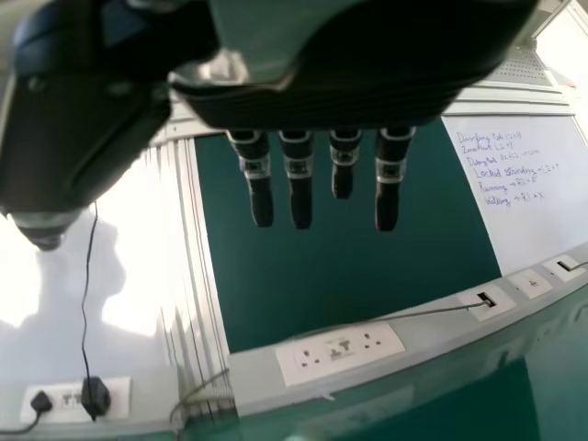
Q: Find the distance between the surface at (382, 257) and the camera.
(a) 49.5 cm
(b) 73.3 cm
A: (b) 73.3 cm
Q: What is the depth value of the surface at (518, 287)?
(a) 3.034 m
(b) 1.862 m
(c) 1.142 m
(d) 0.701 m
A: (d) 0.701 m
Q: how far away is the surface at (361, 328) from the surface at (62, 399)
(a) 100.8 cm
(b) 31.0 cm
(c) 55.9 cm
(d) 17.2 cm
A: (c) 55.9 cm
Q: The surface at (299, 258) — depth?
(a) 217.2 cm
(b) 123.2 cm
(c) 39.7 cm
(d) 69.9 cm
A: (d) 69.9 cm
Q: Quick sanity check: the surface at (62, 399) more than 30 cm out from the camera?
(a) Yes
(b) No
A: (a) Yes
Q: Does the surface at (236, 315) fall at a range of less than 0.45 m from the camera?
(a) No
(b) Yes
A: (a) No
